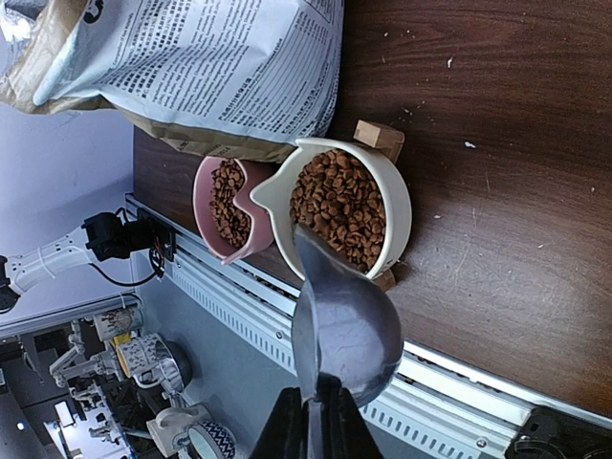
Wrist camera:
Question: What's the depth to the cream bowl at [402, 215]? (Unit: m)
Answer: 0.235 metres

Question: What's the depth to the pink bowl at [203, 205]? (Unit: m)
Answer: 0.402 metres

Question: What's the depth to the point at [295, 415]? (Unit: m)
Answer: 0.076 metres

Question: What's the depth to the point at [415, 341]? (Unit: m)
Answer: 0.281 metres

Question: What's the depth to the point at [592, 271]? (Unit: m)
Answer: 0.171 metres

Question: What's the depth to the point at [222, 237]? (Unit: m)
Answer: 0.398 metres

